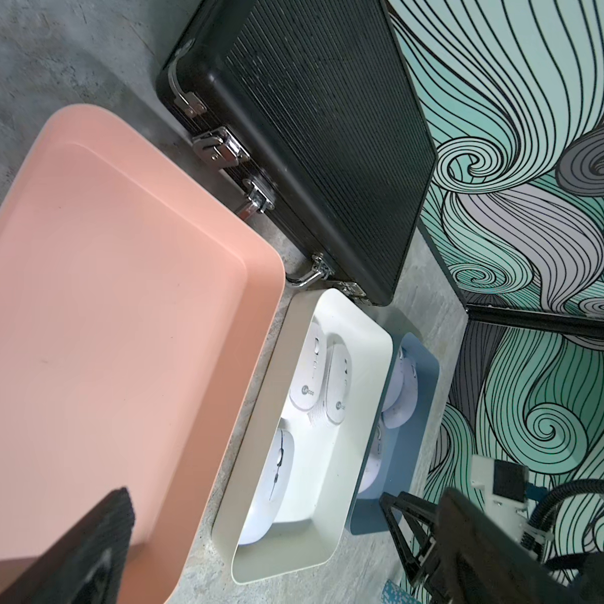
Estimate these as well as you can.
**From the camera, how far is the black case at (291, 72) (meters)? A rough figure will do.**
0.24

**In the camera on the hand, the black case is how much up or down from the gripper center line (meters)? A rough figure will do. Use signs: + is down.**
-0.12

